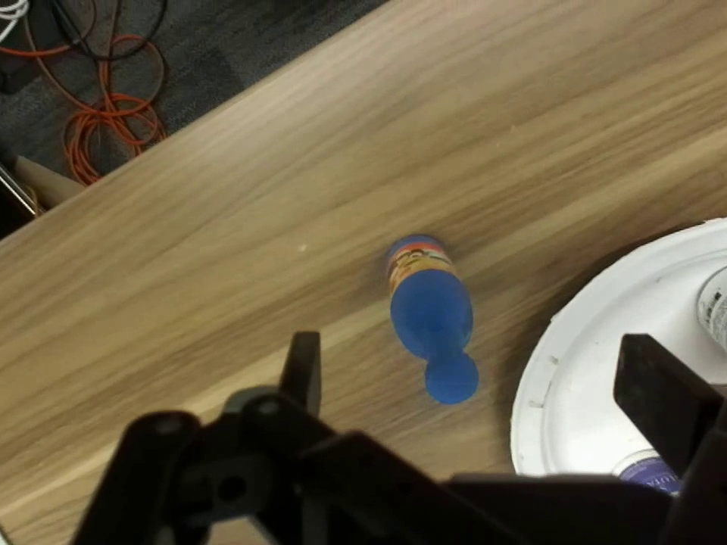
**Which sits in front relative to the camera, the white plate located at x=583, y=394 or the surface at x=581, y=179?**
That would be the surface at x=581, y=179.

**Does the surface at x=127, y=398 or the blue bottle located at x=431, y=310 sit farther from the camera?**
The more distant is the surface at x=127, y=398.

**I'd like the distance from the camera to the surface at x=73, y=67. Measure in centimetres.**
I'd estimate 125.3 centimetres.

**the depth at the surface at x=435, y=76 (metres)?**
0.246 metres from the camera.

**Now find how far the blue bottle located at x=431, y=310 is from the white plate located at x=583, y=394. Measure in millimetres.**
Looks like 149 millimetres.

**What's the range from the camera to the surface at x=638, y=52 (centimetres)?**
24.4 centimetres from the camera.

